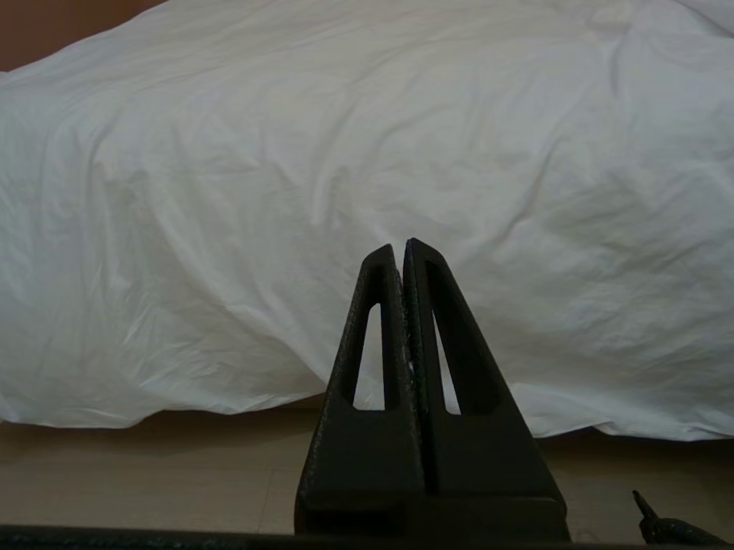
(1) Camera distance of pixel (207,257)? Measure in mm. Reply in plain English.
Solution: From the lens, pixel (207,257) is about 589 millimetres away.
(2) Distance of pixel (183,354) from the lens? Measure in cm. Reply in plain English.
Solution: From the lens, pixel (183,354) is about 68.2 centimetres away.
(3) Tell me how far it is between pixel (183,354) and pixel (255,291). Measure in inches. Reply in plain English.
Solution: In the real scene, pixel (183,354) and pixel (255,291) are separated by 7.1 inches, point to point.
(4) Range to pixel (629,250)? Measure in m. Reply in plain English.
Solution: Pixel (629,250) appears at a camera distance of 0.543 metres.
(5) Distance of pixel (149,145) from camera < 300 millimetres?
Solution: no
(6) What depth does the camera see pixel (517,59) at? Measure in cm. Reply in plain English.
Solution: Relative to the camera, pixel (517,59) sits at a depth of 60.7 centimetres.
